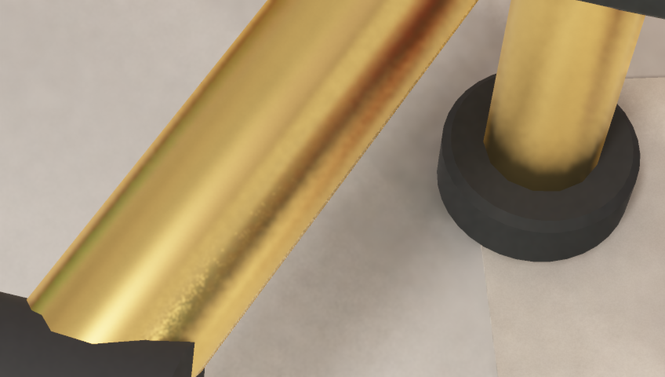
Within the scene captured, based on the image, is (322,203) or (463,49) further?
(463,49)

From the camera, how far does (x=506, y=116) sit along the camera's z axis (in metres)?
0.62

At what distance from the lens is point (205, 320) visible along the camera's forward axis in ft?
1.36

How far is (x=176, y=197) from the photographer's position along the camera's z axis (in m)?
0.42

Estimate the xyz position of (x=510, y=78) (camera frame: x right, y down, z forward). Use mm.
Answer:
(76, -47, 604)

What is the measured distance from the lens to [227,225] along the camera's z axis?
1.368 feet

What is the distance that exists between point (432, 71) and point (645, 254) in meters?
0.15

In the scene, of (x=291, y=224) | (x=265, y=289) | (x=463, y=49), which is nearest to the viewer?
(x=291, y=224)

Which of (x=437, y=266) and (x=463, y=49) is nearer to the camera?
(x=437, y=266)

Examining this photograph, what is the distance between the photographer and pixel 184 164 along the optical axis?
1.381 feet

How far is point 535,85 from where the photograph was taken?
0.59 m

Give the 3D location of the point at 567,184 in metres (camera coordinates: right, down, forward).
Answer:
(0.108, -0.002, 0.652)

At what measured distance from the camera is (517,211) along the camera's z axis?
0.65 meters

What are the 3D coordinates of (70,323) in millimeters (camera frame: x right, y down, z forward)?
(-75, 39, 404)

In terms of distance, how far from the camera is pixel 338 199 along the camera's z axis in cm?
69.3

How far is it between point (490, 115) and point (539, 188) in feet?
0.13

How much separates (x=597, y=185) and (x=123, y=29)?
0.26 m

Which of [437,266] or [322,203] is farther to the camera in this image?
[437,266]

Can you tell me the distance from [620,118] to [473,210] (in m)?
0.09

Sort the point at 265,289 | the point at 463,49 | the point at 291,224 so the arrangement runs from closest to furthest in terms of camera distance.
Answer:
1. the point at 291,224
2. the point at 265,289
3. the point at 463,49

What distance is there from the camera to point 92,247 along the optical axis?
41.7 centimetres

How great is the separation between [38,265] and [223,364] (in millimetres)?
103

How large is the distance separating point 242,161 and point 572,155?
249 millimetres
